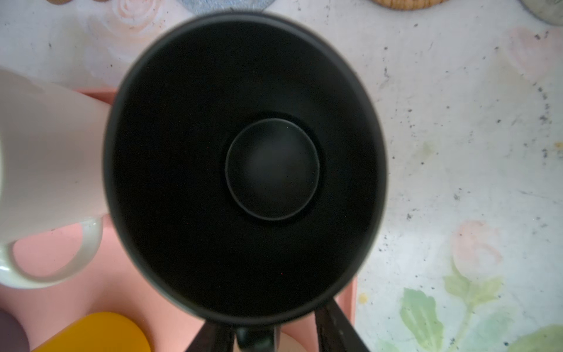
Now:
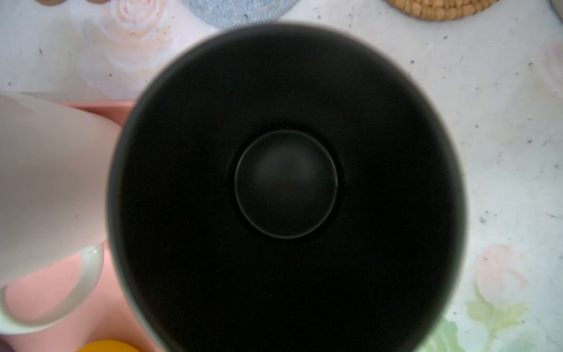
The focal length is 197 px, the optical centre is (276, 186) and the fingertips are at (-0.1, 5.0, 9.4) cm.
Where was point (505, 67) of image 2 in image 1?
[472, 51]
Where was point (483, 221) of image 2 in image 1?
[457, 198]
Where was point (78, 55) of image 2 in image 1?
[83, 48]
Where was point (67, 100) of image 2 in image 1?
[71, 89]
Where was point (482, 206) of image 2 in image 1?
[455, 183]
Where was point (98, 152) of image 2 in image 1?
[96, 128]
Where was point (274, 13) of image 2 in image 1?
[257, 6]
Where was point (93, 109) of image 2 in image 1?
[94, 94]
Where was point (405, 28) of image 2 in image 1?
[378, 17]
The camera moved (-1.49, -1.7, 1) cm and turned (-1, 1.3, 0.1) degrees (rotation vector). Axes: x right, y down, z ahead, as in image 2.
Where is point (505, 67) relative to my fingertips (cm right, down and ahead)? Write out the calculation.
Match in image 1: (472, 51)
Lens distortion: small
Corrected for the turn = (472, 51) rotated by (1, -1.3, -0.1) degrees = (465, 49)
Disparity in x = 465 - 505 = -40 px
Pixels from centre = 465 - 276 = 189 px
Depth = (focal length * move right - pixels from centre * move ahead) / disparity = (197 * (-1.49) - 189 * 1) / (-40) = (-293.53 - 189) / (-40) = -482.53 / (-40) = 12.1 cm
Right of the camera ≈ 14.0 cm
Down from the camera ≈ -6.8 cm
From the fingertips = (right, down, depth) - fingertips = (14.0, -6.8, 12.1) - (-0.1, 5.0, 9.4) = (14.1, -11.8, 2.7) cm
Would closing now pinch that exact spot? no
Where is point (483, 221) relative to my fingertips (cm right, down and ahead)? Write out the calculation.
Match in image 1: (457, 198)
Lens distortion: small
Corrected for the turn = (457, 198) rotated by (1, -1.3, -0.1) degrees = (449, 194)
Disparity in x = 449 - 483 = -34 px
Pixels from centre = 449 - 276 = 173 px
Depth = (focal length * move right - pixels from centre * move ahead) / disparity = (197 * (-1.49) - 173 * 1) / (-34) = (-293.53 - 173) / (-34) = -466.53 / (-34) = 13.7 cm
Right of the camera ≈ 14.5 cm
Down from the camera ≈ 2.2 cm
From the fingertips = (right, down, depth) - fingertips = (14.5, 2.2, 13.7) - (-0.1, 5.0, 9.4) = (14.6, -2.8, 4.3) cm
Would closing now pinch that exact spot? no
